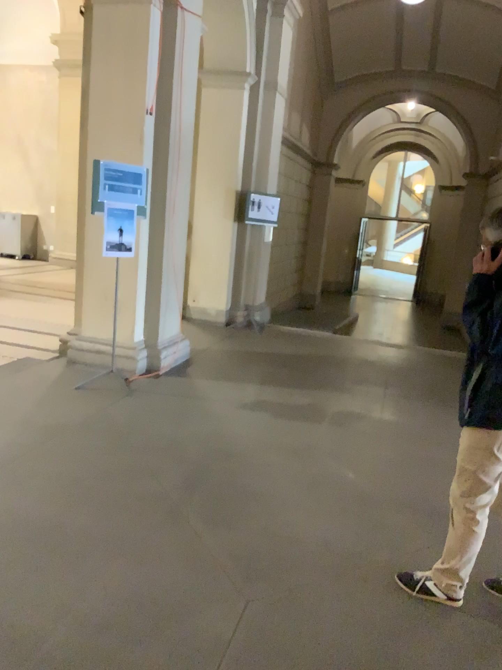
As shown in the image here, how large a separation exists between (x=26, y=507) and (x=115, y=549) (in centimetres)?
59

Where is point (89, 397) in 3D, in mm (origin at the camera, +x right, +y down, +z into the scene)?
(-1273, 505, 4383)

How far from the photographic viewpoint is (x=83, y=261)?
4.62 metres

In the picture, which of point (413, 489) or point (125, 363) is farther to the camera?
point (125, 363)

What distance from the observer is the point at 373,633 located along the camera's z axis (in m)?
2.17

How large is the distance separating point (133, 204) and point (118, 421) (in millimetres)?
1744

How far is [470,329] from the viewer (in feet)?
6.94

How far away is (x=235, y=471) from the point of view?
342 cm

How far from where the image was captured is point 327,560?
8.57 ft

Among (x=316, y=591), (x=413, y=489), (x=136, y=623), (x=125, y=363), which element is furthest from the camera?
(x=125, y=363)

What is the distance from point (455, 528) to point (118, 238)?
3.27 meters

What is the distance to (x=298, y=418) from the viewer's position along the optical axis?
4.41 m

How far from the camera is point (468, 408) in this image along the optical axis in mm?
2191

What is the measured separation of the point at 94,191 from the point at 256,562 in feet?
9.93

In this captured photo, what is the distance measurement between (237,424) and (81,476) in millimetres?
1339

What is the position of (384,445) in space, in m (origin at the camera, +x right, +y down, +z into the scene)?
(0.95, 0.80, 4.03)

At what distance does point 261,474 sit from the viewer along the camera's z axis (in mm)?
3416

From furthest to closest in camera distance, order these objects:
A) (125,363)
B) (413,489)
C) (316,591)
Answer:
(125,363)
(413,489)
(316,591)

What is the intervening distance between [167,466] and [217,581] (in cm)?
110

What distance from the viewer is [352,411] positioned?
184 inches

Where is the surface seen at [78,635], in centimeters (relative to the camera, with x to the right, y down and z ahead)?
(-62, 109, 202)

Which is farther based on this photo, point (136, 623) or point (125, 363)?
point (125, 363)
